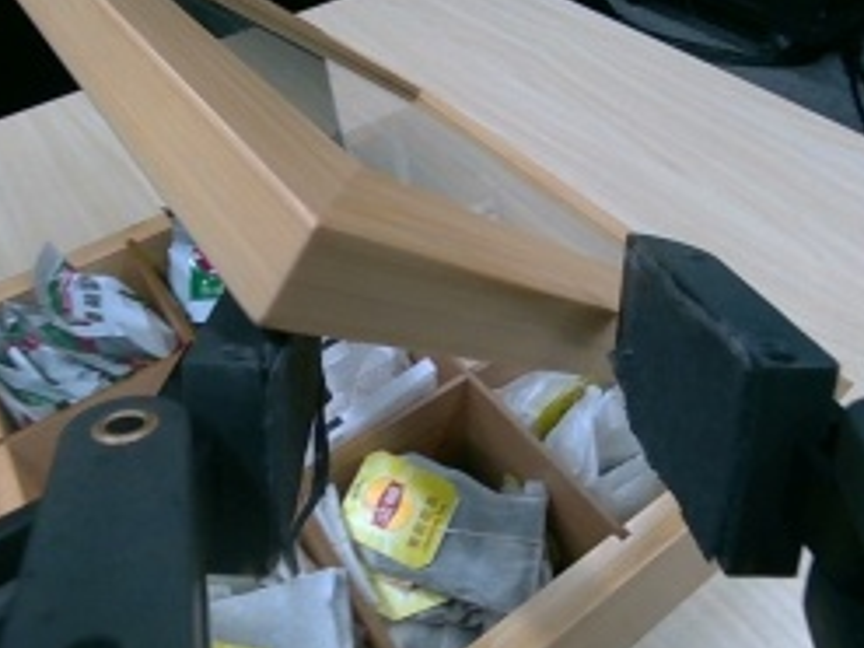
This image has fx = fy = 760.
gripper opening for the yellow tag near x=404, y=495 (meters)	0.031
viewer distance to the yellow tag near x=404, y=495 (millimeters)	236
